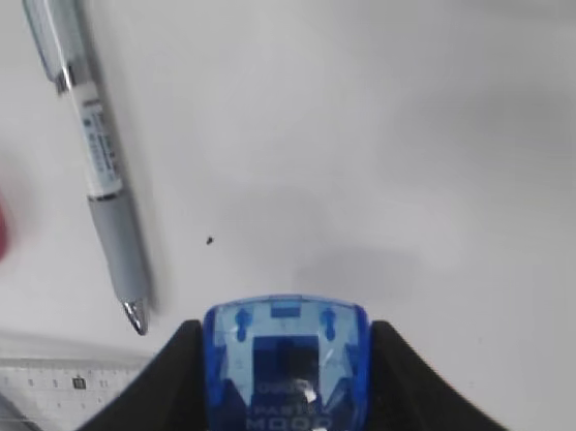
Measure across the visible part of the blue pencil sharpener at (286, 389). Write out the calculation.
Physical span ≈ 3.3 cm
Edge pixels: (206, 389), (368, 389)
Span in the image = 368 − 206 = 162 px
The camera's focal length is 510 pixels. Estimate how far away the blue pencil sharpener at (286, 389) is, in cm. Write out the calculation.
Depth = focal length × physical span ÷ span in the image = 510 × 3.3 ÷ 162 = 10.4 cm
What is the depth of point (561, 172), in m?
0.148
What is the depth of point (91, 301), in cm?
19.5
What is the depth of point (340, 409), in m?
0.106
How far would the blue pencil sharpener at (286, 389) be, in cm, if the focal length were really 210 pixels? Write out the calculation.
Depth = focal length × physical span ÷ span in the image = 210 × 3.3 ÷ 162 = 4.3 cm
